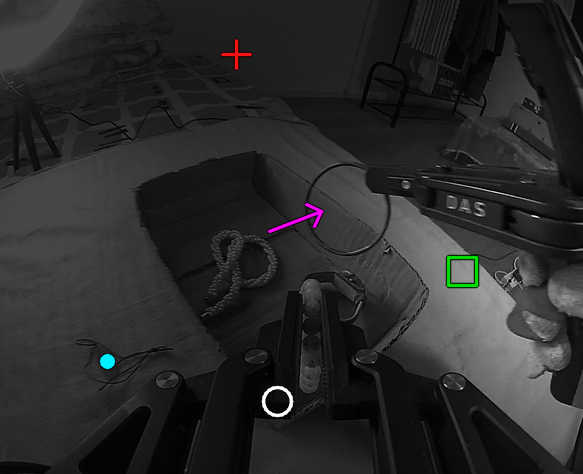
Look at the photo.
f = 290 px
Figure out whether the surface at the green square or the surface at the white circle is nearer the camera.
the surface at the white circle

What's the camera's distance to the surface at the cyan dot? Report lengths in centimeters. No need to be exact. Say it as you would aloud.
nineteen centimetres

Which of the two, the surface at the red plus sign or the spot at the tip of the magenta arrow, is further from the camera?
the surface at the red plus sign

